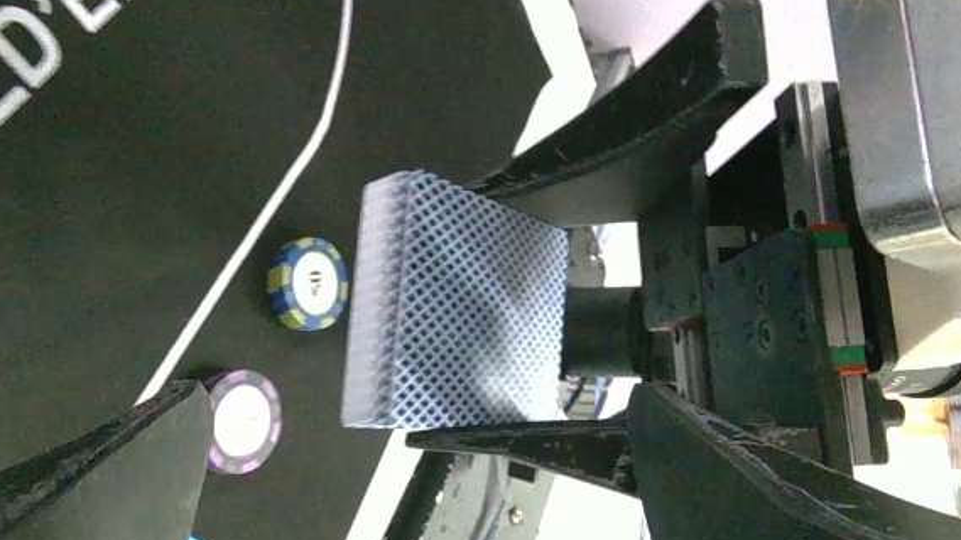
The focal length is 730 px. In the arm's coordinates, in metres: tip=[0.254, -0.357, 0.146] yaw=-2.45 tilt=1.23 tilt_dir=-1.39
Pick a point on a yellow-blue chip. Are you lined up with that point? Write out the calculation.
Yellow-blue chip: at (306, 282)
Spot straight below the gripper: (57, 385)
Gap right in the picture ≈ 0.102 m
Gap up in the picture ≈ 0.042 m
Picture right, in the arm's axes = (cos(yaw), sin(yaw)) = (cos(-2.45), sin(-2.45)) = (-0.770, -0.638)
Picture up, in the arm's axes = (-sin(yaw), cos(yaw)) = (0.638, -0.770)
Move = gap right × picture right + gap up × picture up = 0.102 × (-0.770, -0.638) + 0.042 × (0.638, -0.770) = (-0.052, -0.097) m
Goal = tip + move = (0.254, -0.357) + (-0.052, -0.097) = (0.202, -0.454) m
Length of the move = √((-0.052)² + (-0.097)²) = 0.110 m
Lined up (within 0.02 m)? 0.110 ≥ 0.02, so no
